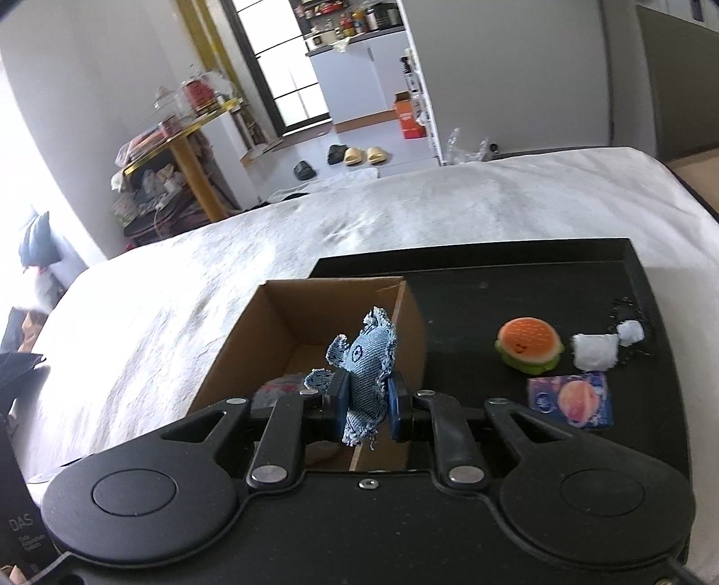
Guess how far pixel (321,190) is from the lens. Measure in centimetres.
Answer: About 173.8 cm.
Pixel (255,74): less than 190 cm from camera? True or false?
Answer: false
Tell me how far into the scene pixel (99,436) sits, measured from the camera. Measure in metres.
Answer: It's about 0.374 m away.
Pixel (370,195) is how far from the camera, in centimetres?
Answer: Its depth is about 62.0 cm.
